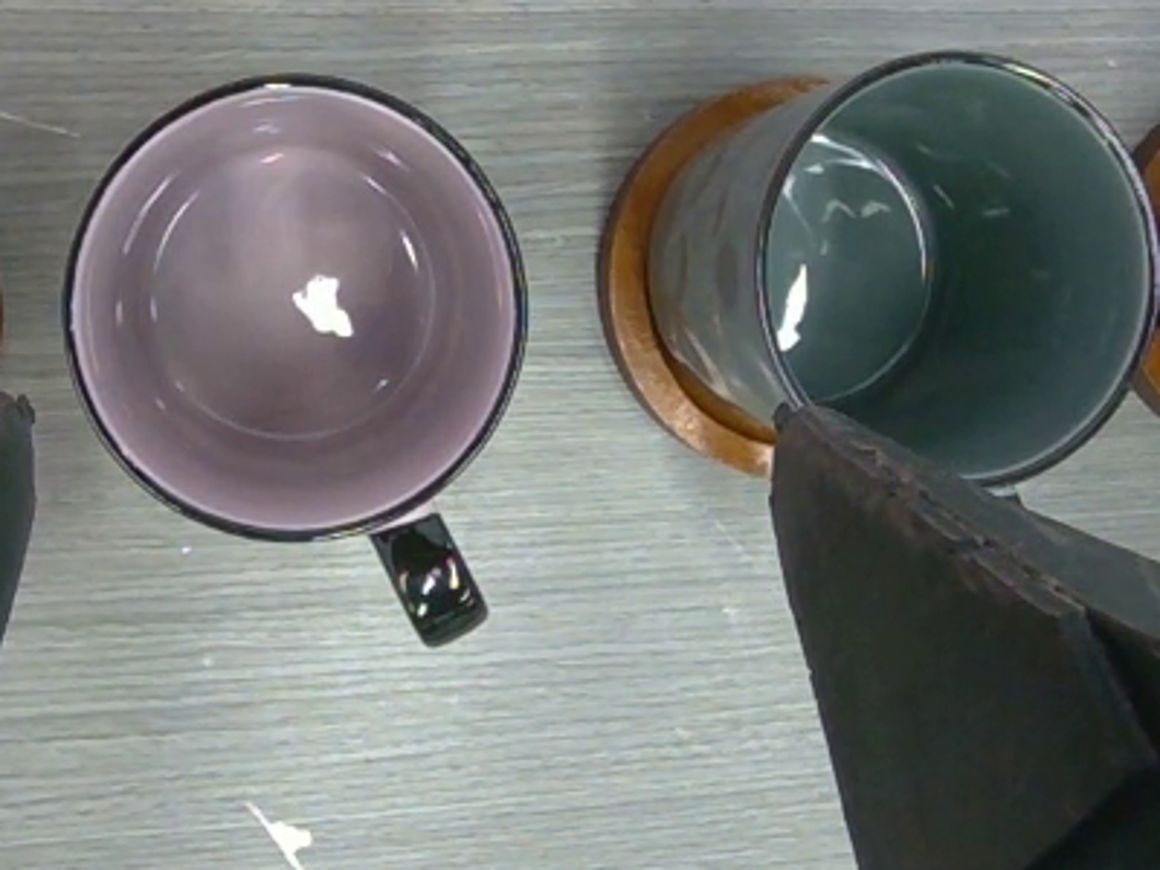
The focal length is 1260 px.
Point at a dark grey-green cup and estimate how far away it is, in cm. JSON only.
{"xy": [903, 236], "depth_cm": 34.5}
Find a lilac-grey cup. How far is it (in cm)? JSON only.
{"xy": [297, 262], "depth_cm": 32.7}
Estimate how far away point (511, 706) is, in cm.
34.1
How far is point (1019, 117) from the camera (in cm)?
27.1
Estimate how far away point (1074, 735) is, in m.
0.08
